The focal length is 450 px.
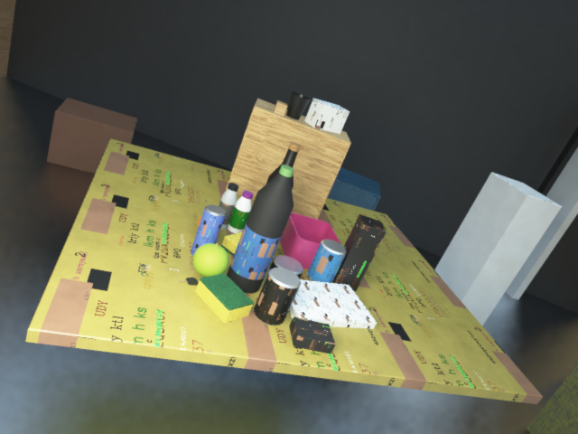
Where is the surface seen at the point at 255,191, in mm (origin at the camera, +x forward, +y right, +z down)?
(1588, -119, -90)

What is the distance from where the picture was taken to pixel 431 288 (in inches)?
58.33

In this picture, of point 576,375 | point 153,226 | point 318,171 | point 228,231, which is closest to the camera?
point 153,226

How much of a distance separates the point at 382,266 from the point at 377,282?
5.18 inches

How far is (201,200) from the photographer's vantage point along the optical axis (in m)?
1.440

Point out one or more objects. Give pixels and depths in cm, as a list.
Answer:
- can [209,227]: 108.7 cm
- book [330,306]: 112.1 cm
- bottle [240,212]: 129.6 cm

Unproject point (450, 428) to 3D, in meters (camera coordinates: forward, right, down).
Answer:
(1.920, 0.683, 0.893)

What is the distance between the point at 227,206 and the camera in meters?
1.285

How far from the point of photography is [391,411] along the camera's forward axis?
1.877m

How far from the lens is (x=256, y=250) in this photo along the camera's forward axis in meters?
1.023

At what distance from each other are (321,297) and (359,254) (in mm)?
174

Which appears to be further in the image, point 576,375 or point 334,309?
point 576,375

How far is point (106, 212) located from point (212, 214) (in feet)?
0.994

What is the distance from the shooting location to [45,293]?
834 mm

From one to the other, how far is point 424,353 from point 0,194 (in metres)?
2.125

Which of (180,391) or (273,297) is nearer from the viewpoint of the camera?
(273,297)

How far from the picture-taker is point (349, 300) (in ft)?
3.863

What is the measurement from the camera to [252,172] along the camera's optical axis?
5.121ft
